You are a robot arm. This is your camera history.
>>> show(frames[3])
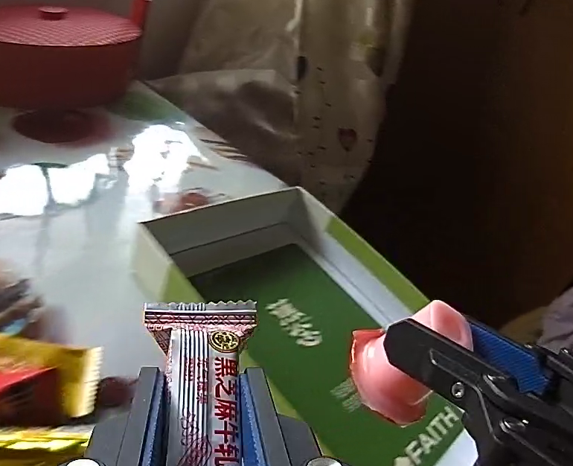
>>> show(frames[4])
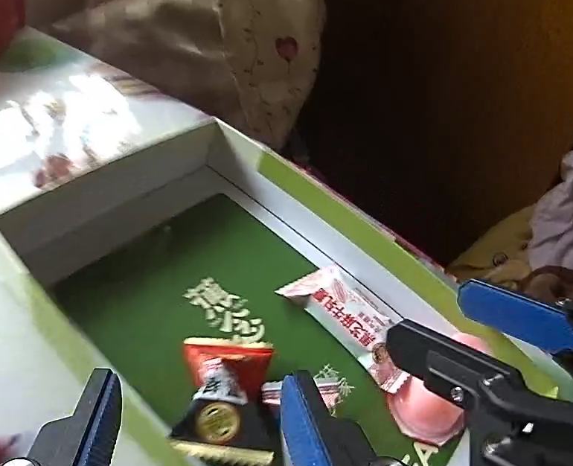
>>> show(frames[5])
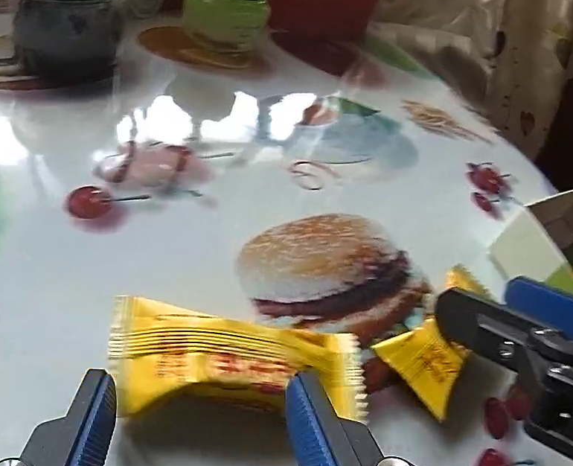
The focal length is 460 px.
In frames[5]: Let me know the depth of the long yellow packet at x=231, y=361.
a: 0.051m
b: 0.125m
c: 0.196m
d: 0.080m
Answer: b
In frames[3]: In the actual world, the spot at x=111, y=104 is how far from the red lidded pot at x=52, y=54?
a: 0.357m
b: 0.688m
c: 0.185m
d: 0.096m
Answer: d
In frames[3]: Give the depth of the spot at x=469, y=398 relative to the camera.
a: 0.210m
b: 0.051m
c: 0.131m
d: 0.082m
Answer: c
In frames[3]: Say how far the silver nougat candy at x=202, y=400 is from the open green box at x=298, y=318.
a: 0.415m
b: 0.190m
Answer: b
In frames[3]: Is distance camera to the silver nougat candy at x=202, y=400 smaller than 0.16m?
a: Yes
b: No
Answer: a
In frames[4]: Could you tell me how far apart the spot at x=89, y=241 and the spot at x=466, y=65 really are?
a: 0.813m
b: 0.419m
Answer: a
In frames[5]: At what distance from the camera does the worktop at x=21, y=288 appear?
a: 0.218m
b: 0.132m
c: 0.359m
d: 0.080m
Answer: b
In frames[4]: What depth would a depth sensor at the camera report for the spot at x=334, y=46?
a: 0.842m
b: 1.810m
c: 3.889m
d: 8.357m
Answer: a
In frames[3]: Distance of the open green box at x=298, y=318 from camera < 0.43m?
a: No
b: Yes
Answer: b
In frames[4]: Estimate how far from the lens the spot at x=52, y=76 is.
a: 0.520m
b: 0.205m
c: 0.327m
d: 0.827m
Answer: c
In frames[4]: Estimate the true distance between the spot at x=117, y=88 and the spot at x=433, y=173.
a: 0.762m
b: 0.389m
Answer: a
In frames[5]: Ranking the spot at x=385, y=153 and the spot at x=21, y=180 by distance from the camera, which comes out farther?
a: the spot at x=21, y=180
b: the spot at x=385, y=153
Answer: b
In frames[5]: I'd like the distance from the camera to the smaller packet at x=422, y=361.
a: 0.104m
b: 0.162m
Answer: b
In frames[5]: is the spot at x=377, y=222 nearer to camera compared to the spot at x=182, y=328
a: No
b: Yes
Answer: a
